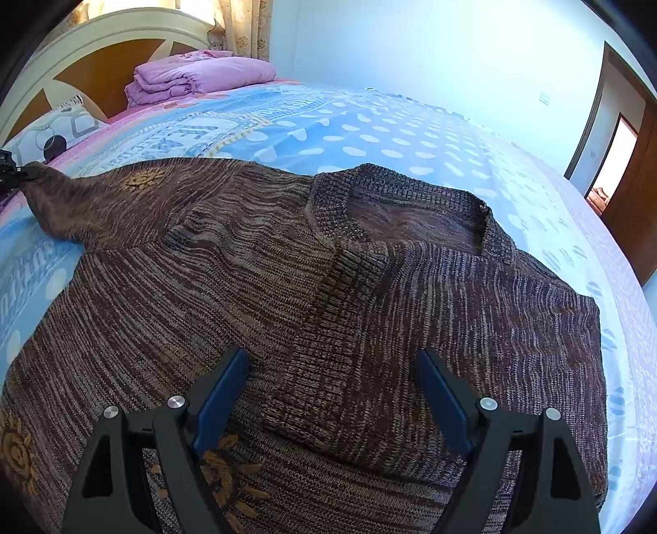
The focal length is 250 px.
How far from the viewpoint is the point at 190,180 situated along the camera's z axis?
182mm

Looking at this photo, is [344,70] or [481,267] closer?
[481,267]

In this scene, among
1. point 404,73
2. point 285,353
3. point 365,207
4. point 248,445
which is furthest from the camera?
point 404,73

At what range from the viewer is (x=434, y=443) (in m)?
0.08

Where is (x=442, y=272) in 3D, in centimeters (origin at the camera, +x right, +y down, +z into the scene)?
(6.6, -0.3, 13.1)

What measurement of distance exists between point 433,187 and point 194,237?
182mm

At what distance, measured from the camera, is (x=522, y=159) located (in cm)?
49.8

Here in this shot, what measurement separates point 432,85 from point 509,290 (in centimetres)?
177.3

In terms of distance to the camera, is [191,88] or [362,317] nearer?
[362,317]

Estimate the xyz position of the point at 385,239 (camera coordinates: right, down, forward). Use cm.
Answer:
(3.7, -2.4, 15.1)

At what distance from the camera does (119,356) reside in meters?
0.09

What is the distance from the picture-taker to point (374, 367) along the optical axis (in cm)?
10.1

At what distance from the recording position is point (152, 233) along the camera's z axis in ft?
0.45

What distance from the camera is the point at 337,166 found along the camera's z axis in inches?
8.86

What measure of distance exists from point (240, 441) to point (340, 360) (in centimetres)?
5.4

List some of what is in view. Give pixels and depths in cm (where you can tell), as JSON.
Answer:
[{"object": "wooden headboard", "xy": [99, 62]}, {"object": "blue bedspread", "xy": [370, 132], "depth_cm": 32.0}, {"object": "wooden door", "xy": [632, 173]}, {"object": "brown knitted sweater", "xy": [255, 288], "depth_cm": 12.3}]

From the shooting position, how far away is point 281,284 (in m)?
0.13

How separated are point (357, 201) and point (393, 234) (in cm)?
4.4
